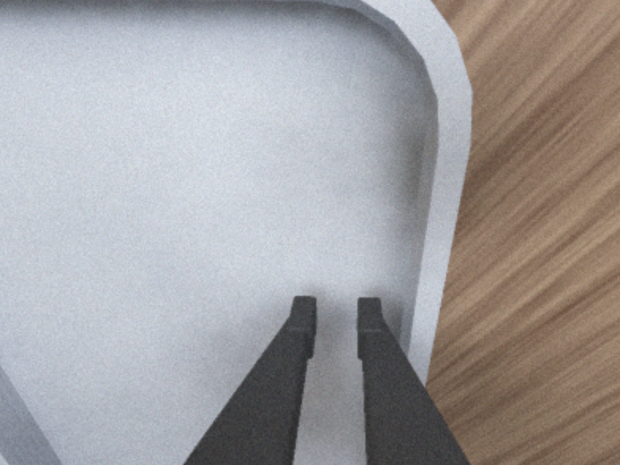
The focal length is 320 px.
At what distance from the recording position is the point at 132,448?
171 mm

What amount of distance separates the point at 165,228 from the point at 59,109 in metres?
0.04

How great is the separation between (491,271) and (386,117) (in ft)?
0.21

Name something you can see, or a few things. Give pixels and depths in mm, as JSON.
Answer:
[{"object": "tray", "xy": [181, 200], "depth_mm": 104}]

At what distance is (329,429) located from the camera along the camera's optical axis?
0.15 metres

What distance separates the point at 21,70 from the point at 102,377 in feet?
0.39

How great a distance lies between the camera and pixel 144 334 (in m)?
0.13

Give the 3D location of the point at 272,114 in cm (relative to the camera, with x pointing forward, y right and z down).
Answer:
(8.8, -0.9, -3.2)

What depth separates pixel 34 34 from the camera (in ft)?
0.29

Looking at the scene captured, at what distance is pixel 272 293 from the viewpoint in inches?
4.58

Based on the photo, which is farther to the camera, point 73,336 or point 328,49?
point 73,336

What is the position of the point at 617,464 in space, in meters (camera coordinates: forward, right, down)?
(0.142, 0.147, 0.110)

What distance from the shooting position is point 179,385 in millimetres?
145

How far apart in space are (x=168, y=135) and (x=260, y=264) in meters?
0.05

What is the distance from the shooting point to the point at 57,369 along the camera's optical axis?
149mm

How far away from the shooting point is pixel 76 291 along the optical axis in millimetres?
127
